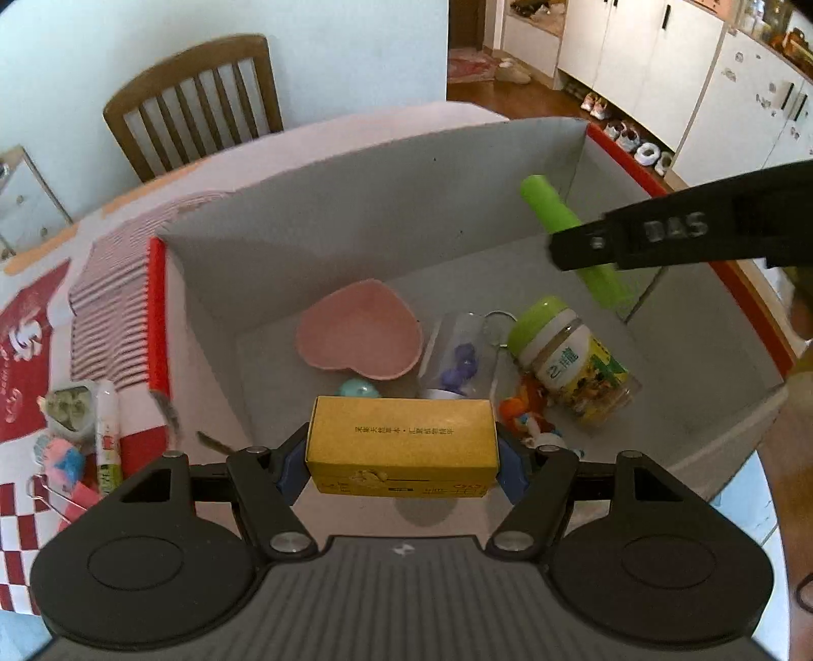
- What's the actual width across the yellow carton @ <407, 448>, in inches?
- ~1.4 inches
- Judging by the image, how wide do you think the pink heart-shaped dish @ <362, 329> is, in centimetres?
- ~7.6 centimetres
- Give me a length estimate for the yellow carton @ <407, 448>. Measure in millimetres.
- ~65 millimetres
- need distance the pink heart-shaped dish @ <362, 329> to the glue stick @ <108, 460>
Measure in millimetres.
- ~197 millimetres
